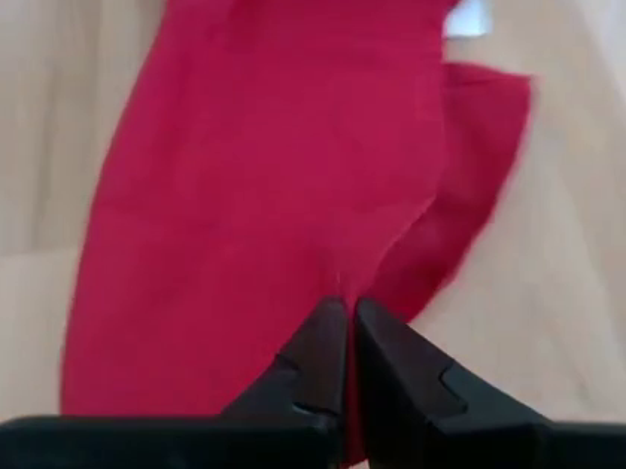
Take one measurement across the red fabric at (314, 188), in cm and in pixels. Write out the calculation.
True span ≈ 18.4 cm
Opposite edges: (99, 188), (498, 188)
Span in pixels = 498 - 99 = 399 px
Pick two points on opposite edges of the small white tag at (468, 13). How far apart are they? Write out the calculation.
True span ≈ 2.3 cm
Opposite edges: (449, 14), (489, 12)
Span in pixels = √((489 - 449)² + (14 - 12)²) = 40 px
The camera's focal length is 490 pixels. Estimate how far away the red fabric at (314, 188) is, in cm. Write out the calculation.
Depth = focal length · true span / span in pixels = 490 · 18.4 / 399 = 22.6 cm
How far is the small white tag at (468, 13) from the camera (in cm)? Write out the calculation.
Depth = focal length · true span / span in pixels = 490 · 2.3 / 40 = 28.2 cm
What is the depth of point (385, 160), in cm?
22.4
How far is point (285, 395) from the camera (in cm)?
6.3
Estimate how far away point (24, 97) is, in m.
0.259
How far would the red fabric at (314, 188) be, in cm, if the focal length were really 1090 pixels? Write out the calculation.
Depth = focal length · true span / span in pixels = 1090 · 18.4 / 399 = 50.3 cm
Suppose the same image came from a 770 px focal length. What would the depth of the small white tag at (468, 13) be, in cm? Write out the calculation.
Depth = focal length · true span / span in pixels = 770 · 2.3 / 40 = 44.3 cm
